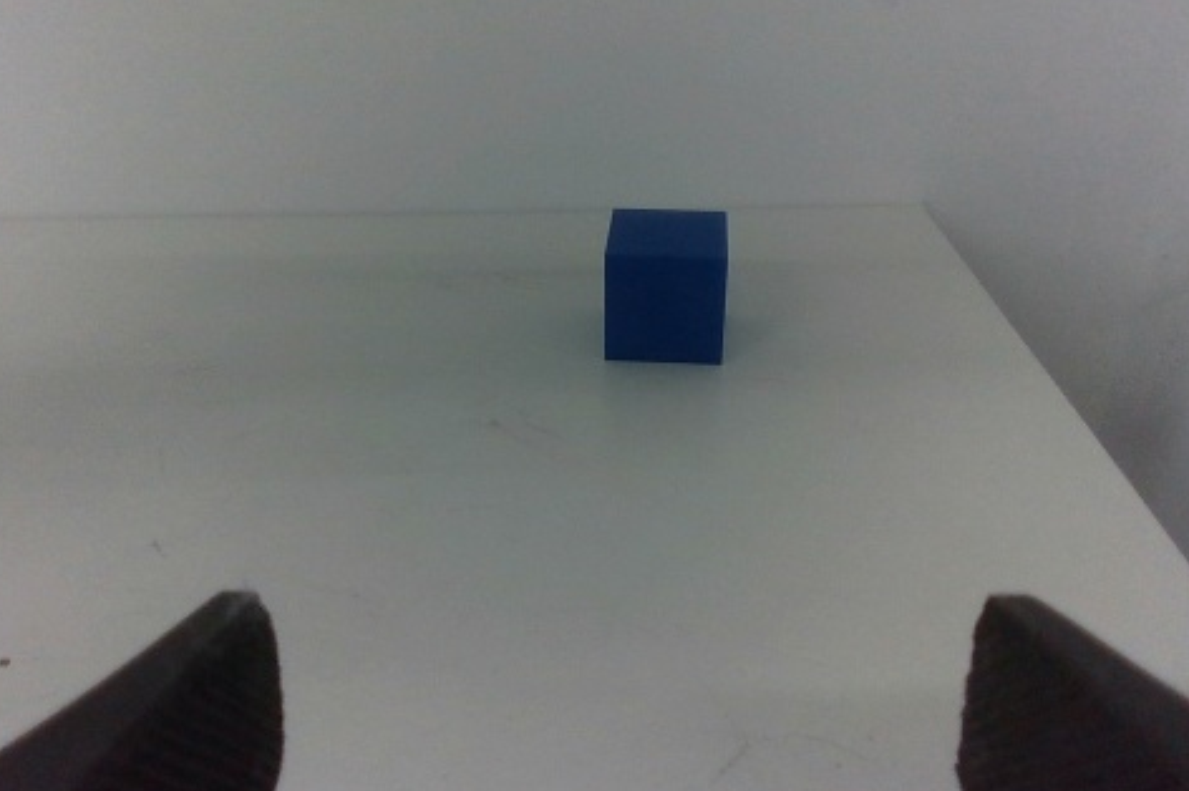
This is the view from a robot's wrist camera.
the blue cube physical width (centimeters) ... 4.9
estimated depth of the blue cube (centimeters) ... 47.4
